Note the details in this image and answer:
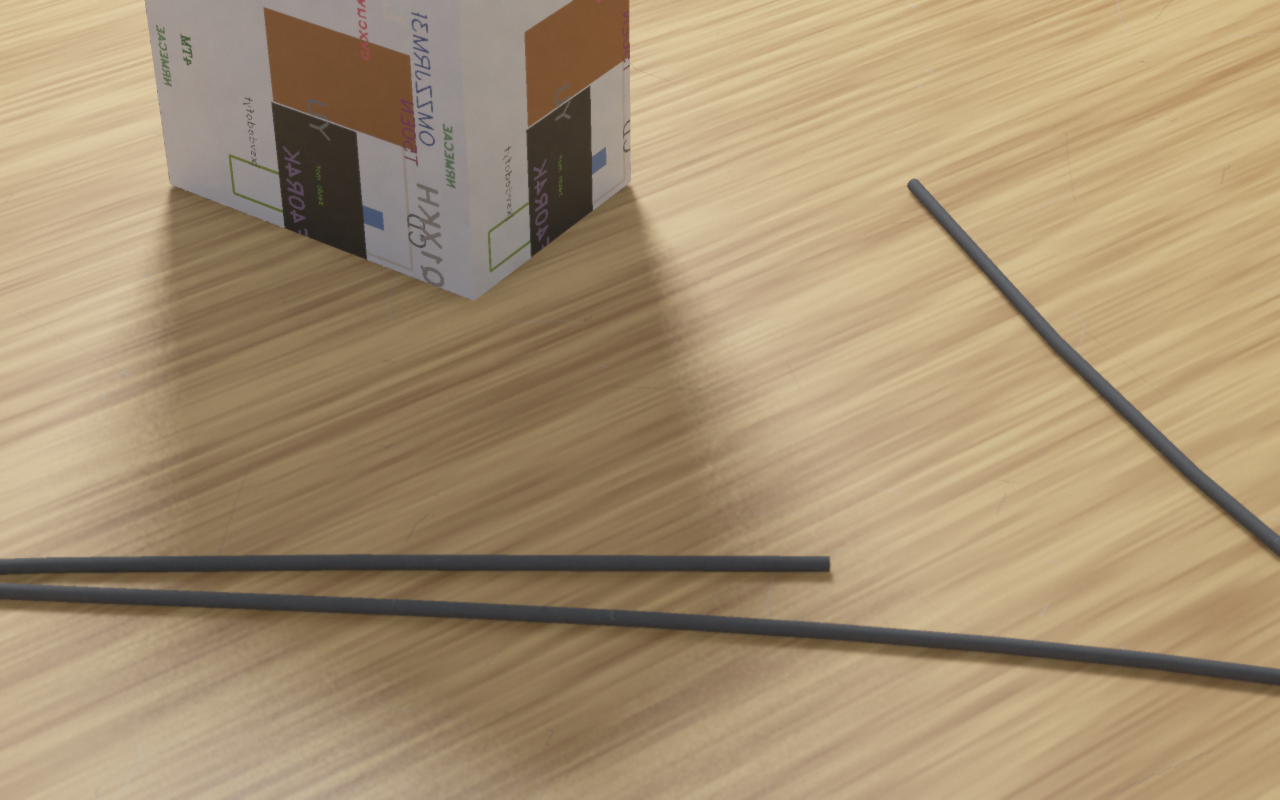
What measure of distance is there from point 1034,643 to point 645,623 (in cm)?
7.0

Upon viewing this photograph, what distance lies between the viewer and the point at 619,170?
56.6 centimetres

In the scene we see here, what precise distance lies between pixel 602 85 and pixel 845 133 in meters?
0.073

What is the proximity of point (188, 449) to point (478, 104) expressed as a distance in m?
0.093

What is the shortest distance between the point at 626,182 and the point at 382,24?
0.284 feet

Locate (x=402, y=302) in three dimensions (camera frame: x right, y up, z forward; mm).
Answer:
(-52, 21, 533)

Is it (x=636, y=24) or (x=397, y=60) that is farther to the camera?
(x=636, y=24)

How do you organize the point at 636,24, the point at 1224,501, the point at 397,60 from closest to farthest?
1. the point at 1224,501
2. the point at 397,60
3. the point at 636,24

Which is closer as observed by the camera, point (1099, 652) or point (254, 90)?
point (1099, 652)

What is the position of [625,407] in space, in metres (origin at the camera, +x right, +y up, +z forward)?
(-0.003, -0.002, 0.501)

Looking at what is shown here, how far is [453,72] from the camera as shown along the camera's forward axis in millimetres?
500

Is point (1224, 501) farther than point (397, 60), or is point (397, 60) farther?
point (397, 60)

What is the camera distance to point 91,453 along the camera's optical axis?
489 millimetres

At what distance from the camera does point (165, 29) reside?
1.789ft

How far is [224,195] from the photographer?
56.3 centimetres

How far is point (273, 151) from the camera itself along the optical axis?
21.46 inches

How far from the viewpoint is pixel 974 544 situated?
0.464m

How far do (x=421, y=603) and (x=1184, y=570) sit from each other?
14.2cm

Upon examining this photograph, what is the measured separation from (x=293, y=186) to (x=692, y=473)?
0.125 m

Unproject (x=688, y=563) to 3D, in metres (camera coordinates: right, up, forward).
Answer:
(0.009, -0.030, 0.456)

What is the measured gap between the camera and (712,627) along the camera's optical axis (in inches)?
17.42

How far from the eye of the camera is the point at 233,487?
1.574ft

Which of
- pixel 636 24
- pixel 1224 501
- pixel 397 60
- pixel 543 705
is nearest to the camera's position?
pixel 543 705
